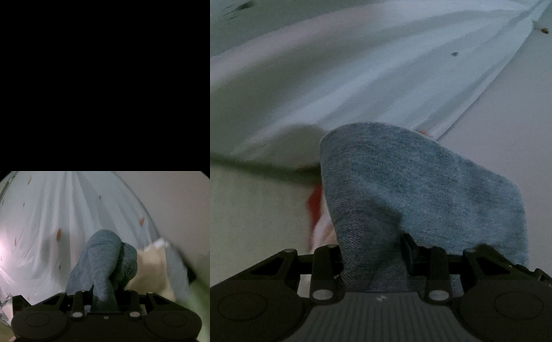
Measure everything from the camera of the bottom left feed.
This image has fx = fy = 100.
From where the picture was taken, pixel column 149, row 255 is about 35.7cm away.
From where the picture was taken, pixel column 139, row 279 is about 32.4cm away.
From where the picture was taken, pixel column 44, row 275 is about 61.9cm away.
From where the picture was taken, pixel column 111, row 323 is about 4.8cm away.
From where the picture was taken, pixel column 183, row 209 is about 18.7cm away.
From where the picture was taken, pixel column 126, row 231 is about 49.5cm away.
